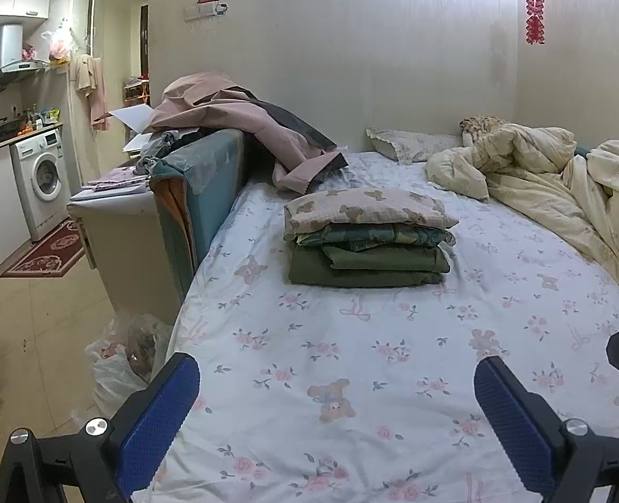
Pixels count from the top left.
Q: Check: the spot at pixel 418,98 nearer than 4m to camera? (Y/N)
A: Y.
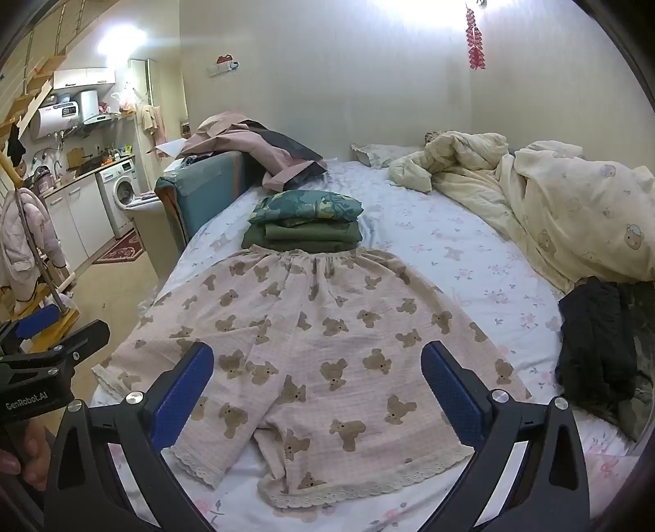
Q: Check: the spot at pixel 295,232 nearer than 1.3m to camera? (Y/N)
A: Y.
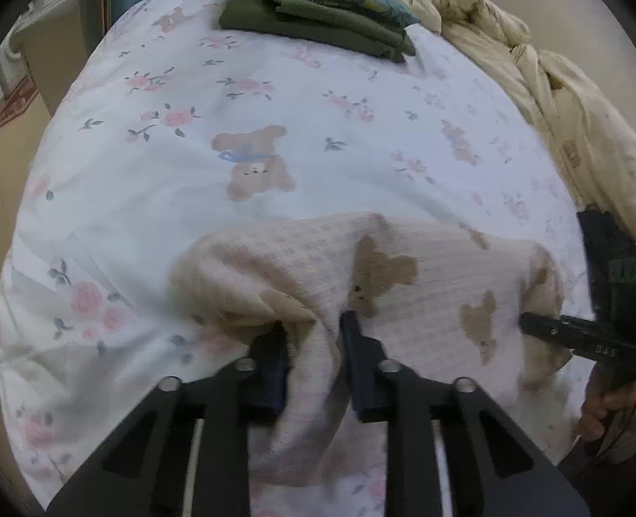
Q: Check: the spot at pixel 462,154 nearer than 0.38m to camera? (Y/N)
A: Y.
